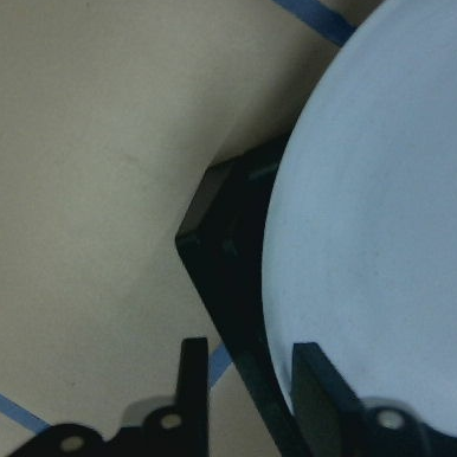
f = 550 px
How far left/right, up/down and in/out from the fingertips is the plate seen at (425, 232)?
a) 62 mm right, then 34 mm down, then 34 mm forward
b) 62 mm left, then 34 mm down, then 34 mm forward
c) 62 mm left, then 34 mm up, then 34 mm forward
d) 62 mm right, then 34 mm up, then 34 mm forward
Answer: d)
